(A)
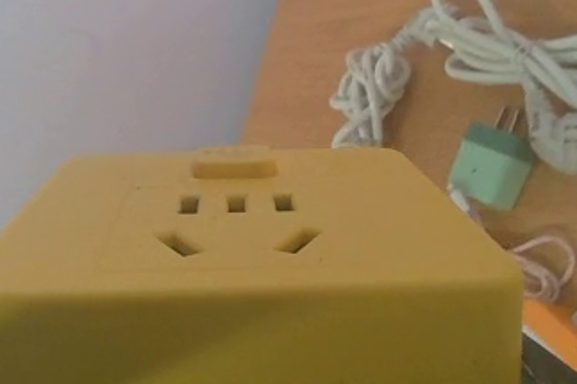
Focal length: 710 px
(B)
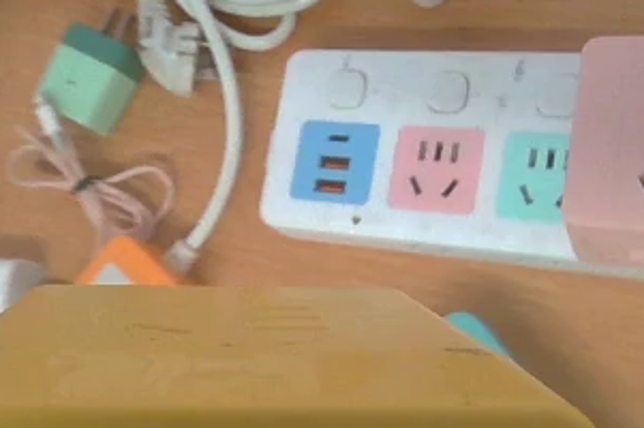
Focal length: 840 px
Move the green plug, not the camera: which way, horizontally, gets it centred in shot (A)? Left.
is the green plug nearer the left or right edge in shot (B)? Left.
